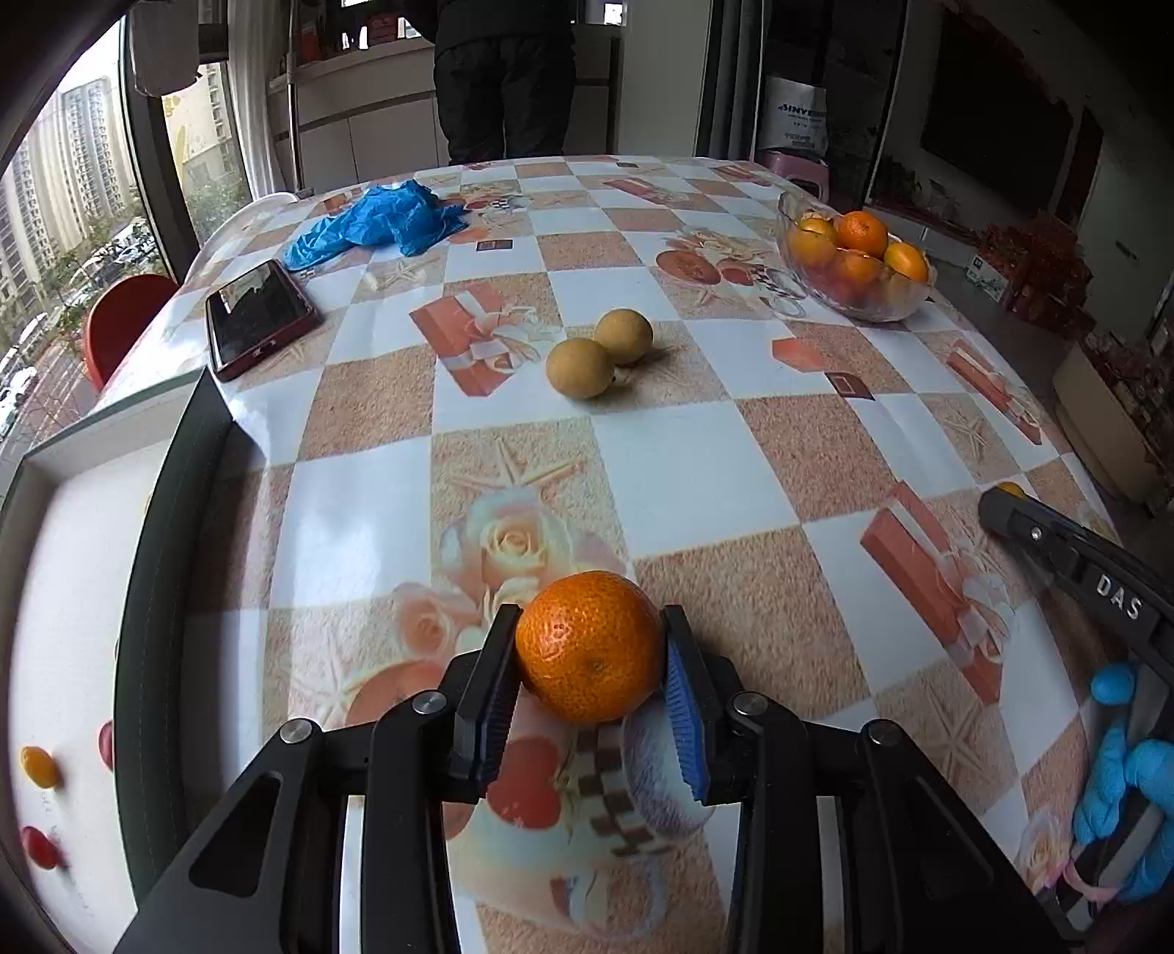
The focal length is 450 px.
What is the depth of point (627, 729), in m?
0.11
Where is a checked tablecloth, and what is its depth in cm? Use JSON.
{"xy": [698, 456], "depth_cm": 16.9}
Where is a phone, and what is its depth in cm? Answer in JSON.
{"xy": [257, 316], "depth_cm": 21.9}
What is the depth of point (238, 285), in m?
0.25
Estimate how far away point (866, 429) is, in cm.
18.5
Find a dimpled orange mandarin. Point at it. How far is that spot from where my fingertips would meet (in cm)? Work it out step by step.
Where the fingertips would meet: pixel (591, 620), depth ≈ 13.1 cm
Dimpled orange mandarin: pixel (591, 646), depth ≈ 9.2 cm
Forward = object depth - fingertip depth = 9.2 - 13.1 = -3.9 cm
Right of the fingertips ≈ 0.0 cm
Down from the fingertips ≈ -0.4 cm
Total distance = sqrt(forward^2 + right^2 + down^2) = sqrt((-3.9)^2 + 0.0^2 + (-0.4)^2) = 3.9 cm
